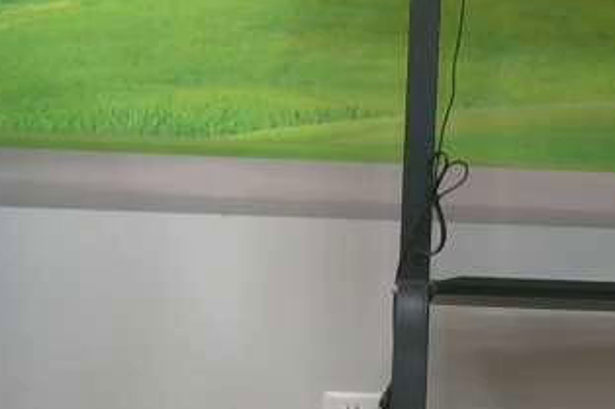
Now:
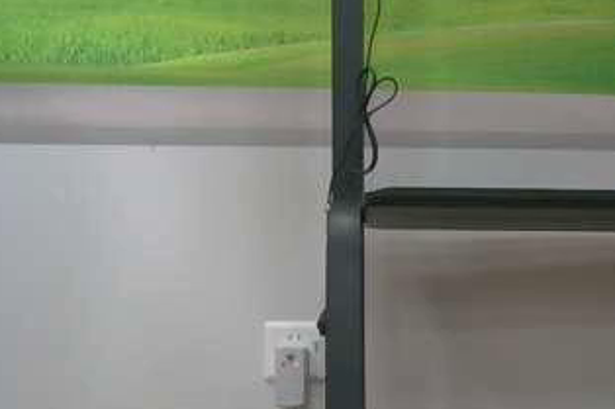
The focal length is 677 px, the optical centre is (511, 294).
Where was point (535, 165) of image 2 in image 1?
[598, 244]
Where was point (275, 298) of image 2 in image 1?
[337, 372]
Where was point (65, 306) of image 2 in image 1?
[132, 369]
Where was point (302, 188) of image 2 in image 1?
[367, 261]
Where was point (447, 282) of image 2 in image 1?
[506, 359]
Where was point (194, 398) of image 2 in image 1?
out of view
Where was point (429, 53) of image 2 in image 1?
[497, 131]
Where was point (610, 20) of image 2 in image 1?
out of view
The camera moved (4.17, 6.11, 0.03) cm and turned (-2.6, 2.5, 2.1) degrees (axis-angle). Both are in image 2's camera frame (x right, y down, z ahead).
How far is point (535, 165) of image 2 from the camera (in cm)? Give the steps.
Same point in image 1: (598, 244)
Lens distortion: small
Without the rotation = (598, 244) rotated by (2.6, -2.5, -2.1) degrees = (566, 211)
Shift in y = 211 − 165 = 46 px
Pixels from centre = 211 − 294 = -83 px
Depth = (focal length × move down − pixels from centre × move ahead) / shift = (677 × 6.11 − (-83) × 0.03) / 46 = (4136.47 − (-2.49)) / 46 = 4138.96 / 46 = 90.0 cm
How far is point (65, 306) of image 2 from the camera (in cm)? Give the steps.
Same point in image 1: (132, 369)
Lens distortion: too large to triangulate
Depth ≈ 83.1 cm
